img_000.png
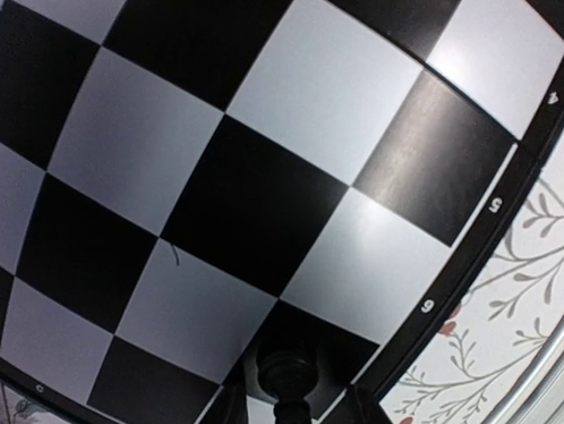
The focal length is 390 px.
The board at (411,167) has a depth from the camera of 8.4cm.
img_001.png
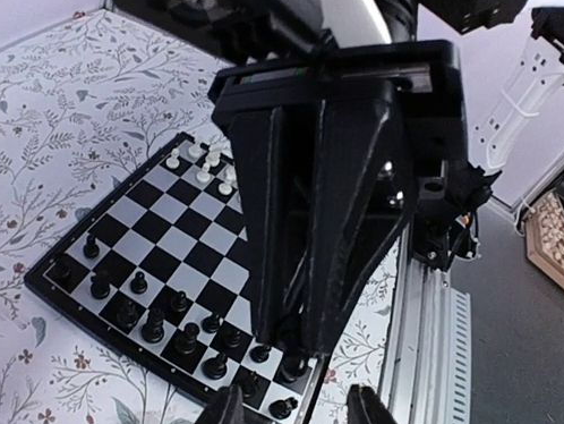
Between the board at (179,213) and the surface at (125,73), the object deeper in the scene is the surface at (125,73).
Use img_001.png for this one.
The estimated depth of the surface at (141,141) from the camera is 47.6cm.
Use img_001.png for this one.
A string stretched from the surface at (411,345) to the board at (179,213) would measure 30.5cm.
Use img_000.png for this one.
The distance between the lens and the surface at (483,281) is 11.2cm.
